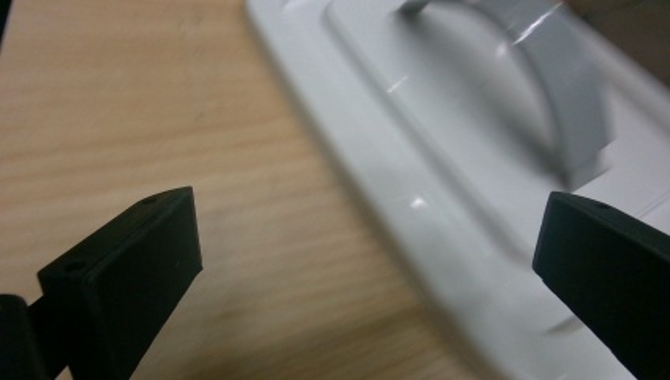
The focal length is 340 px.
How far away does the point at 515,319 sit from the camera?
123 mm

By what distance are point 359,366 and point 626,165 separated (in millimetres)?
157

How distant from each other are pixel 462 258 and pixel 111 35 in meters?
0.192

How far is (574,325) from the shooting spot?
0.119m

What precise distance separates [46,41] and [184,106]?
3.07 inches

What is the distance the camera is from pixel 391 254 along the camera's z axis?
0.129m

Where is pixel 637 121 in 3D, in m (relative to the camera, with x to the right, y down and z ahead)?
(0.159, -0.036, 0.179)

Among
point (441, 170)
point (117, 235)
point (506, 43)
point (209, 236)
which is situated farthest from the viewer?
point (506, 43)

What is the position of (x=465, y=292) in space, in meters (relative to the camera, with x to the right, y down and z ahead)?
(0.048, 0.037, 0.126)

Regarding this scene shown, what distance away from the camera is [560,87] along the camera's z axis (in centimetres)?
14.1

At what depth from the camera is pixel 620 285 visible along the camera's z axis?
0.065 metres

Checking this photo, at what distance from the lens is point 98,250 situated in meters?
0.058

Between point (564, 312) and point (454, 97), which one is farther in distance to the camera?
point (454, 97)

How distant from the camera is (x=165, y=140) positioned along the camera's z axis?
14.2 cm

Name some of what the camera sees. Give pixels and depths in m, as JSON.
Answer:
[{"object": "lid", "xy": [443, 133], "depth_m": 0.160}]

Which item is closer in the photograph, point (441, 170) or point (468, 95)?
point (441, 170)

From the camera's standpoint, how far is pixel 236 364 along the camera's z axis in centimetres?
10.6

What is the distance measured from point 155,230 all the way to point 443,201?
109mm
